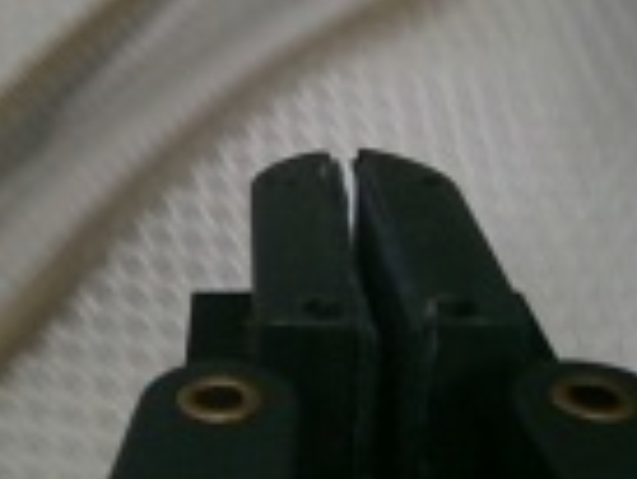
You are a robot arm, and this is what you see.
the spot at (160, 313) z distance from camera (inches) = 4.3
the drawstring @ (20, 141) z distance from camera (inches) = 5.2
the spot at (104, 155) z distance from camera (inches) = 5.1
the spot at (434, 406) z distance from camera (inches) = 3.1
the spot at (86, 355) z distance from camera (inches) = 4.3
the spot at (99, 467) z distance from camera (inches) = 3.8
